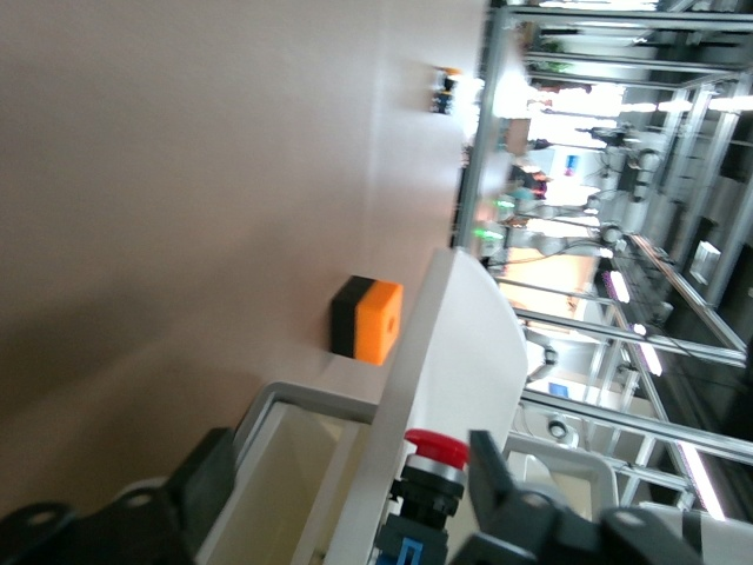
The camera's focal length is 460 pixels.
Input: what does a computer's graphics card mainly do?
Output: it handles the work of drawing images and video for the screen.
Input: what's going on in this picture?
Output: it's a sideways view from a gripper over a pale surface with an orange and black block, some light-coloured bins and a red-topped button, with a bright, busy room full of metal framing behind.
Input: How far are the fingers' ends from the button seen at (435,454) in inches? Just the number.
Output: 1.9
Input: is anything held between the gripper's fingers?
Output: no, it doesn't look like it's gripping anything.
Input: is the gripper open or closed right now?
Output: it's open, with its two dark fingers well apart.
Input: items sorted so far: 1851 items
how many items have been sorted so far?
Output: 1851 items
